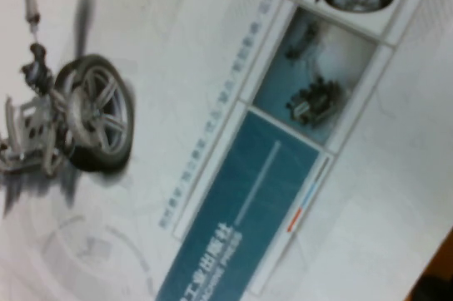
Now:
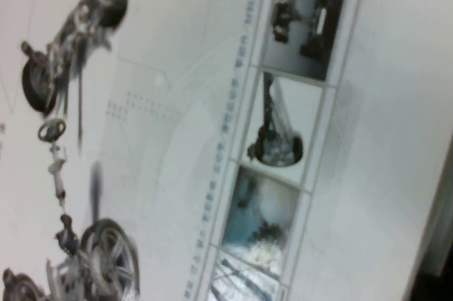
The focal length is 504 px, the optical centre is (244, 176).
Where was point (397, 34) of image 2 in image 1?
out of view
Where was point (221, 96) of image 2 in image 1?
out of view
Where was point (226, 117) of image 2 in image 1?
out of view
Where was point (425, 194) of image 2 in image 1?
out of view
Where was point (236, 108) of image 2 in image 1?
out of view
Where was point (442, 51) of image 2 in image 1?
out of view
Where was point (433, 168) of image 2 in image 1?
out of view
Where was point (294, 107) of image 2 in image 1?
out of view
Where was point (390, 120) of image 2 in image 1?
out of view
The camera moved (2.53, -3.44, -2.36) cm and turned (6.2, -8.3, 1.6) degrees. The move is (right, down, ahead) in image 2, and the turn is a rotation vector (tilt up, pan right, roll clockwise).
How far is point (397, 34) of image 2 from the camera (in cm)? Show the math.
In image 1: out of view, so can't triangulate
Depth ≈ 12.3 cm
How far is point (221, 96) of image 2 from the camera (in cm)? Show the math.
In image 1: out of view, so can't triangulate
Depth ≈ 15.1 cm
